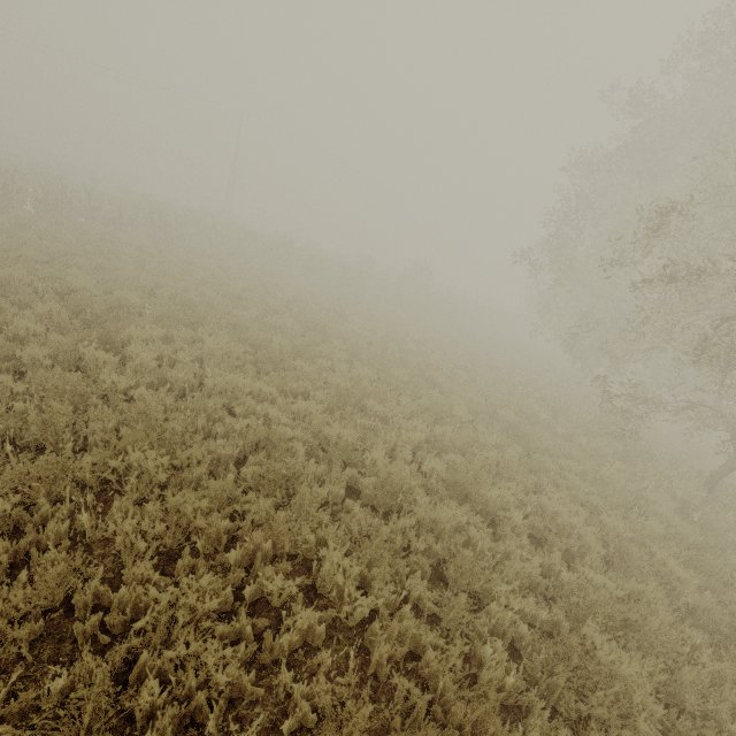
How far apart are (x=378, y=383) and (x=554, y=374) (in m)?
13.0

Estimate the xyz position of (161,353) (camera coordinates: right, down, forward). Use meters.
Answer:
(-4.43, -0.31, 7.90)

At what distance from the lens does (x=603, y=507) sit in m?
7.79

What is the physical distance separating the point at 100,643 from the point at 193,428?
9.25 feet

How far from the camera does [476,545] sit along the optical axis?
552 cm

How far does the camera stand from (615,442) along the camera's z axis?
39.6 ft

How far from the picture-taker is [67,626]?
3.18 m

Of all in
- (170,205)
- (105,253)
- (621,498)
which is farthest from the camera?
(170,205)

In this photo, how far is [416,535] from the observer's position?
561 centimetres

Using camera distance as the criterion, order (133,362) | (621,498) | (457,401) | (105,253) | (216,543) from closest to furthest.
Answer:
1. (216,543)
2. (133,362)
3. (621,498)
4. (457,401)
5. (105,253)

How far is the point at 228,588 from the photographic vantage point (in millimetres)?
3521

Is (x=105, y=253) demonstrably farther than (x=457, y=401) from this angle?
Yes

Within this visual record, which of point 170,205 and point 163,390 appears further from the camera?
point 170,205

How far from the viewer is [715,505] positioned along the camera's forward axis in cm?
920

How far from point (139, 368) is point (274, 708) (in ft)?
19.3

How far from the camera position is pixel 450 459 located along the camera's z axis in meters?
7.39

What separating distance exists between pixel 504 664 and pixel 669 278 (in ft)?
26.5

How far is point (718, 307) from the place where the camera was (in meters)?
10.9

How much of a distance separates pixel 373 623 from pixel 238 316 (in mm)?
8771

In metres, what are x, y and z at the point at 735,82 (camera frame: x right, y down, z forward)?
(12.99, -10.10, 13.01)

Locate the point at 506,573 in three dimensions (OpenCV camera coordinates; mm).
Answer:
(1931, 2861, 5129)

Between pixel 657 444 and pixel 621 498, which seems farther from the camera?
pixel 657 444

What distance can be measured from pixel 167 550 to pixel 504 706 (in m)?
3.89
